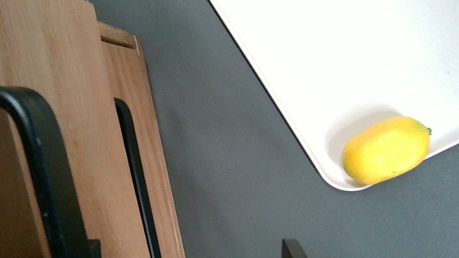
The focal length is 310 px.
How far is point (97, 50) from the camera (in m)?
0.212
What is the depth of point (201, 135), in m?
0.377
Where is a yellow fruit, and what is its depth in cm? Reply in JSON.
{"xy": [392, 146], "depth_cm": 28.1}
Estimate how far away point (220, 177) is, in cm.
37.9
